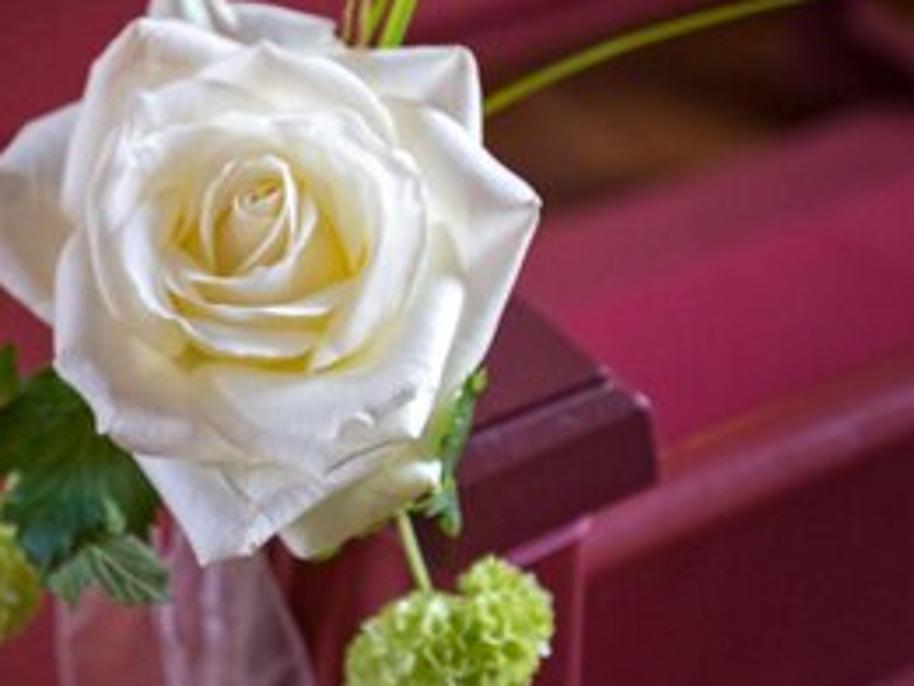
What width must the gripper clear to close on the white flower bloom?
Just about 9.6 centimetres.
Camera-to-green snowball flower at [453, 656] range?
60.5 centimetres.
how far is the green snowball flower at [453, 656] from the white flower bloom at [260, 264] in real life
Just about 8.9 centimetres.
